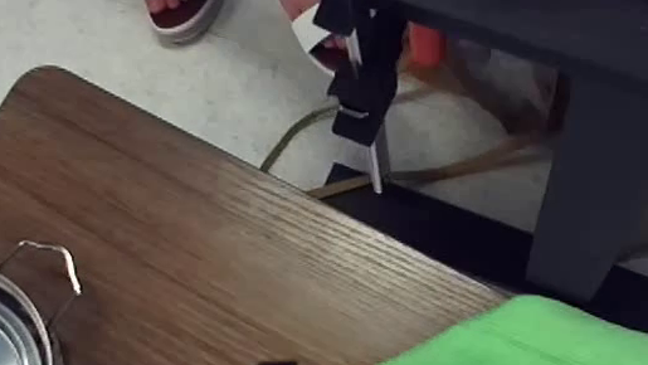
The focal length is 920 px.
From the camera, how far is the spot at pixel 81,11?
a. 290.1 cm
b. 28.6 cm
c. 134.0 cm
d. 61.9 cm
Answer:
c. 134.0 cm
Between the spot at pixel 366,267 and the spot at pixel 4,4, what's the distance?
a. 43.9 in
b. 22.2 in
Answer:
a. 43.9 in
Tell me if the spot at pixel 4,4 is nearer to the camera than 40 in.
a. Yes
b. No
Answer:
b. No
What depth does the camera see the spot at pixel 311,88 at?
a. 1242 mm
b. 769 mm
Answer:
a. 1242 mm
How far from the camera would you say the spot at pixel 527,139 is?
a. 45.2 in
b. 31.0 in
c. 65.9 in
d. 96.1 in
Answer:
a. 45.2 in
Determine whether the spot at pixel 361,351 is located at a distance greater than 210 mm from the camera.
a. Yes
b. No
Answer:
a. Yes
